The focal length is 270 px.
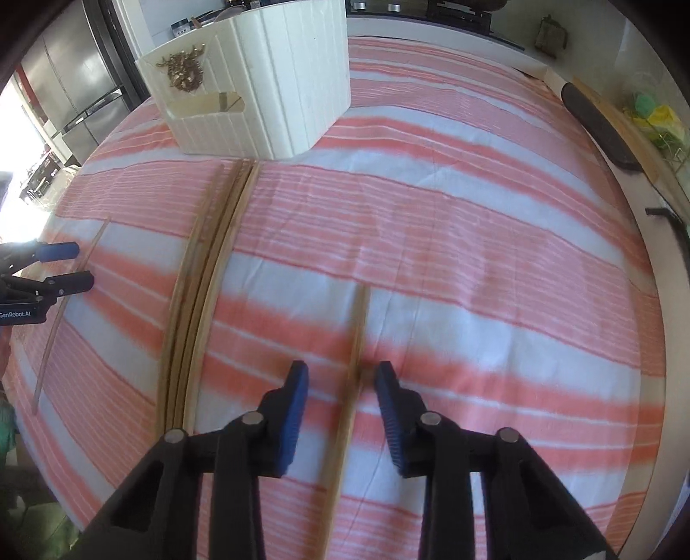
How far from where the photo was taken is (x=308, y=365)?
12.7 centimetres

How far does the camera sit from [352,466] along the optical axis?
0.106 meters

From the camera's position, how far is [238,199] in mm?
169

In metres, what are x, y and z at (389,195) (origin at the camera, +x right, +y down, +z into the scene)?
(0.032, -0.067, 0.163)

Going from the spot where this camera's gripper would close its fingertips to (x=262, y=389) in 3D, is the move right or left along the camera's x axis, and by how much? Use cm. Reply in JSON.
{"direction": "left", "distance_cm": 4.0}

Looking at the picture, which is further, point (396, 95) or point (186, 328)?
point (396, 95)

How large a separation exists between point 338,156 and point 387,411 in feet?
0.576

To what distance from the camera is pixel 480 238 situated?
0.482 ft

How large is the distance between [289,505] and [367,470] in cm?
4.4

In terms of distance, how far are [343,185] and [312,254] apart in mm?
58

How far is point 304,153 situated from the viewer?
18.6 centimetres

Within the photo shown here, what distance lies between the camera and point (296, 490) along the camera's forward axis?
4.04 inches

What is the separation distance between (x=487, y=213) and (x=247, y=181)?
0.568 ft

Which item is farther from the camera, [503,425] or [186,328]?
[186,328]

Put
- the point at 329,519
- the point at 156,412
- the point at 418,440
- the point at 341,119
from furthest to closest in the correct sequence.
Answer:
the point at 341,119 > the point at 156,412 > the point at 329,519 > the point at 418,440

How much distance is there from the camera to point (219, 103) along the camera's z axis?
15.2cm

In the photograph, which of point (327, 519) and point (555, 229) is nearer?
point (327, 519)

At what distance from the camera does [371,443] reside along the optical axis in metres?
0.110

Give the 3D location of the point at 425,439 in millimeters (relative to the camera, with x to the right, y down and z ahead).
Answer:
(26, 44, 70)

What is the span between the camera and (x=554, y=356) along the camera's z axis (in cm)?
11.6

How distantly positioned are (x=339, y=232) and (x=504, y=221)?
0.371 ft

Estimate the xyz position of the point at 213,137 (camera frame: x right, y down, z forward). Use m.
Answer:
(-0.106, -0.134, 0.173)

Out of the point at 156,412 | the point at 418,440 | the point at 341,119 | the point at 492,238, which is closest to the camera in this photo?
the point at 418,440

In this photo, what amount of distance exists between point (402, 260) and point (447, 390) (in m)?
0.074

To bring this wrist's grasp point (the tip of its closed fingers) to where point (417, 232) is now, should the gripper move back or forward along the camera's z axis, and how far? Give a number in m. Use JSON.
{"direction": "forward", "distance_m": 0.021}

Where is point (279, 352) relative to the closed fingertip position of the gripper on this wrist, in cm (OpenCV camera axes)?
(-3.2, -0.9, 0.1)

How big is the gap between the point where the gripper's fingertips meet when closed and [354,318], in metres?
0.027
